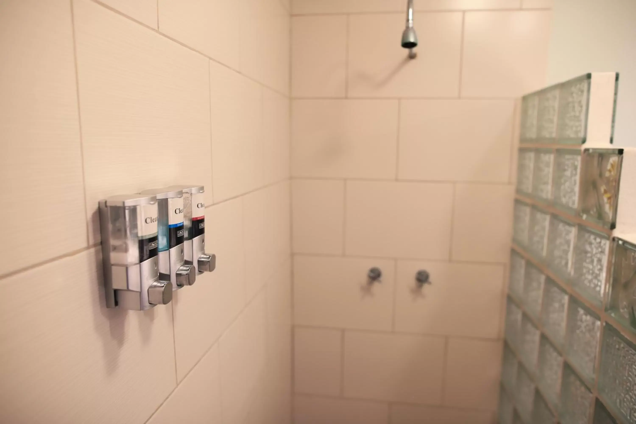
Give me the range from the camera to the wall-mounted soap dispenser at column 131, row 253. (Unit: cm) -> It's 69.7 centimetres away.
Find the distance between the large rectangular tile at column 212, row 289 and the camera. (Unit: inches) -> Approximately 42.5 inches.
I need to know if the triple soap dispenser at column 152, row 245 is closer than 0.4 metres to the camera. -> No
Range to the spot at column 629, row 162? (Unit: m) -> 1.056 metres or so.
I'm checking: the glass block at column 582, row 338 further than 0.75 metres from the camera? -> Yes
